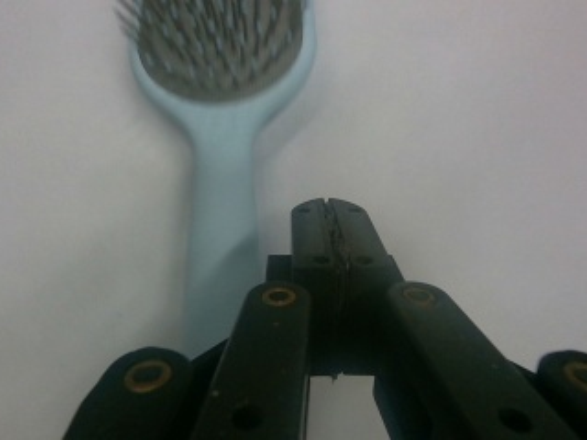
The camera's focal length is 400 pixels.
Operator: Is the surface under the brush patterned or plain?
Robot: It looks plain, with no printed pattern.
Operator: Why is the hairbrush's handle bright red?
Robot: The hairbrush's handle isn't red; it's light blue.
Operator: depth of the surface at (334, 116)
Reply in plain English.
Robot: The distance between the lens and the surface at (334, 116) is 165 mm.
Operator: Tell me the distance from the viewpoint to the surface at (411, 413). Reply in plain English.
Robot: The surface at (411, 413) is at a depth of 64 mm.
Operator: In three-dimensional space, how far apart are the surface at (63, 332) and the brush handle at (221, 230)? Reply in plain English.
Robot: distance from the surface at (63, 332) to the brush handle at (221, 230) is roughly 80 mm
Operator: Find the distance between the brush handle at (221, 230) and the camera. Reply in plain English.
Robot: As far as I can tell, the brush handle at (221, 230) is 111 mm from the camera.
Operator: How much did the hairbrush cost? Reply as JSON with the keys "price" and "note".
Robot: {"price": null, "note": "The photo doesn't show what the hairbrush cost."}
